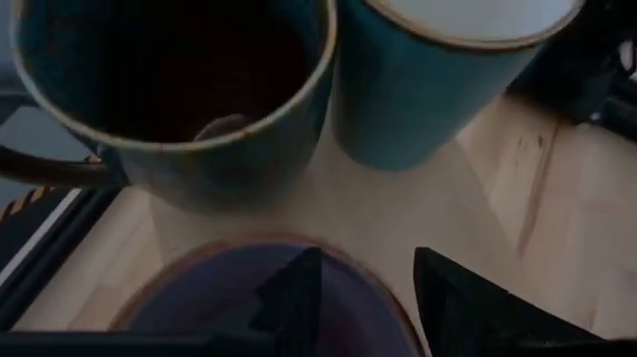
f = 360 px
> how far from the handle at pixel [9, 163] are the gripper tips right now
15 centimetres
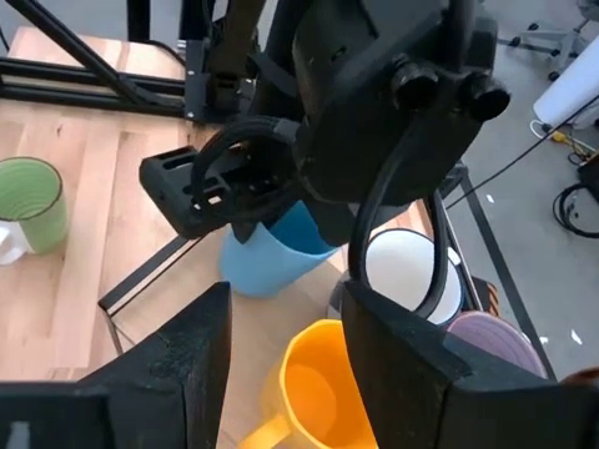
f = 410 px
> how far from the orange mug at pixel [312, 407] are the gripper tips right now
28 centimetres
